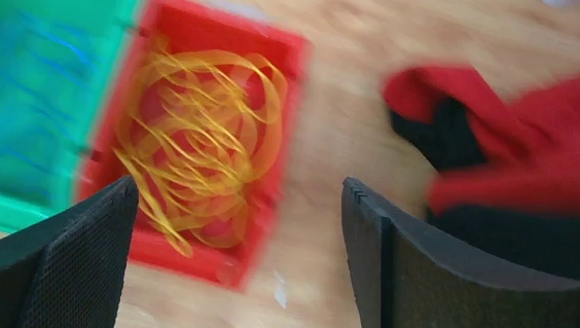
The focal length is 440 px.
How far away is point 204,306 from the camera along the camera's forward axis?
328mm

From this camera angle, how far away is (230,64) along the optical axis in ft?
1.111

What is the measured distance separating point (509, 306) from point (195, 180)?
0.283m

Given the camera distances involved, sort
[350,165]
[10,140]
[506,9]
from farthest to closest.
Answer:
[506,9] → [350,165] → [10,140]

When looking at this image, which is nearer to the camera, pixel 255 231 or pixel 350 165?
pixel 255 231

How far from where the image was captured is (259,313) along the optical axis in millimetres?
337

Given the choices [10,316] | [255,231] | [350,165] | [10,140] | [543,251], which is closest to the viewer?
[10,316]

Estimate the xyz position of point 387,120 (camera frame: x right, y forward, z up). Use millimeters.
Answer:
(87, 404, 40)

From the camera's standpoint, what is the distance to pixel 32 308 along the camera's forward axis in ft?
0.248

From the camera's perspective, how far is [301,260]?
355 mm

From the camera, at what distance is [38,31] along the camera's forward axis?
0.338m

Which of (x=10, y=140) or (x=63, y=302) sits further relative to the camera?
(x=10, y=140)

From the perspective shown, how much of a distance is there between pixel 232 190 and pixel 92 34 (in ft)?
0.579

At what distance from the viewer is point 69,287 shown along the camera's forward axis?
0.091 meters

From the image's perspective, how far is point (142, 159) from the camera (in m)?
0.318

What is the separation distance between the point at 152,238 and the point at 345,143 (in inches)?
7.20

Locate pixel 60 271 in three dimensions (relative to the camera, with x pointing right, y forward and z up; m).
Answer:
(-0.046, 0.086, -0.021)

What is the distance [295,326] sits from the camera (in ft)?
1.123

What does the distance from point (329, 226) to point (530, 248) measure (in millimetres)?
197

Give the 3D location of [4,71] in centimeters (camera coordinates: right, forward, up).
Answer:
(-22.4, 32.5, 7.2)

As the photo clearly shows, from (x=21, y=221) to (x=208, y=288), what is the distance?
137 millimetres

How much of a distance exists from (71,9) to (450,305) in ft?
1.116
